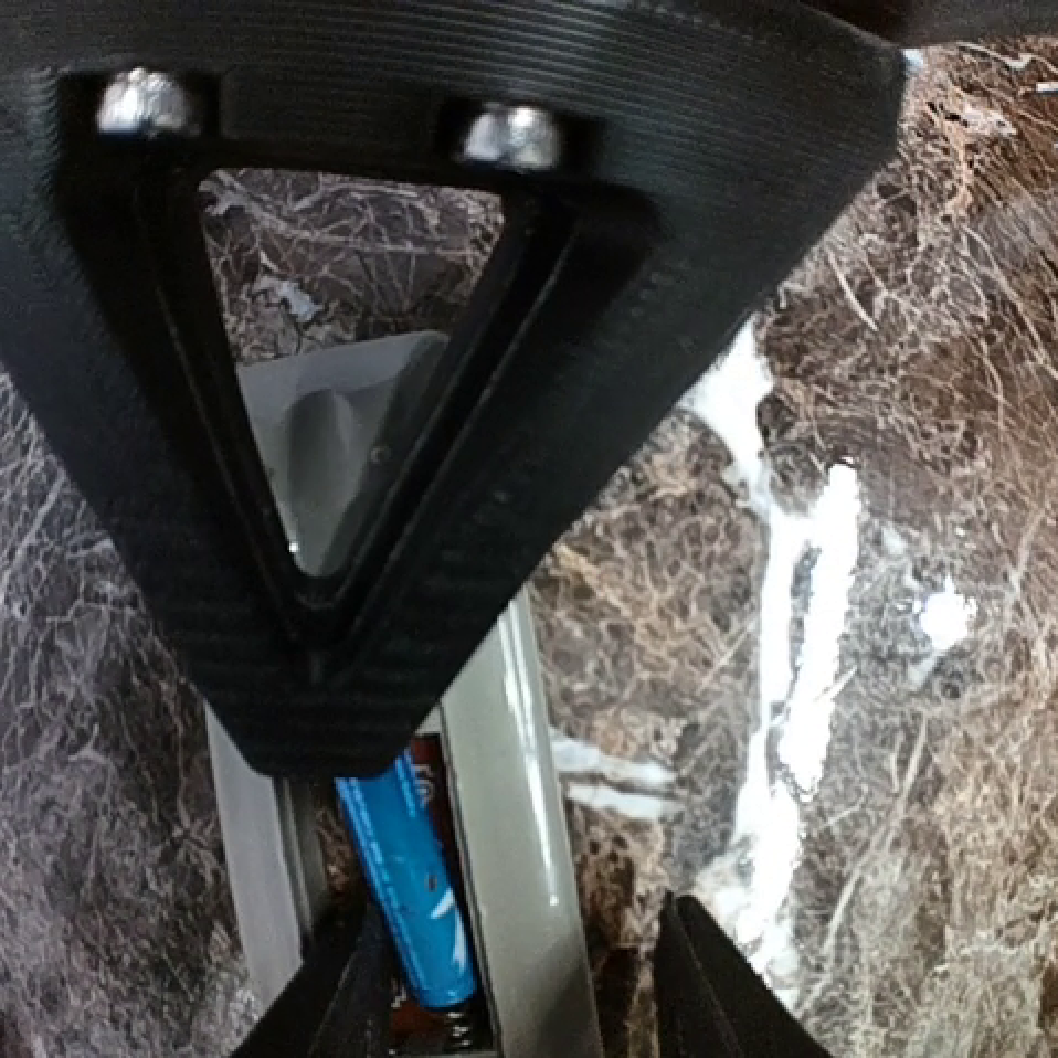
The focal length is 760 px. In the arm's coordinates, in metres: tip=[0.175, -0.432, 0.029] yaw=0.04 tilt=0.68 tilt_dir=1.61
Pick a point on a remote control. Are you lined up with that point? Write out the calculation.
Remote control: pixel (520, 776)
Going straight down, the gripper lands at: (525, 934)
Offset right in the image ≈ 0.000 m
Offset up in the image ≈ 0.023 m
Image right, in the arm's axes = (cos(yaw), sin(yaw)) = (cos(0.04), sin(0.04)) = (0.999, 0.040)
Image up, in the arm's axes = (-sin(yaw), cos(yaw)) = (-0.040, 0.999)
Move = offset right × image right + offset up × image up = 0.000 × (0.999, 0.040) + 0.023 × (-0.040, 0.999) = (-0.001, 0.023) m
New position = tip + move = (0.175, -0.432) + (-0.001, 0.023) = (0.174, -0.409) m
Length of the move = √((-0.001)² + 0.023²) = 0.023 m
Lined up (within 0.02 m)? 0.023 ≥ 0.02, so no
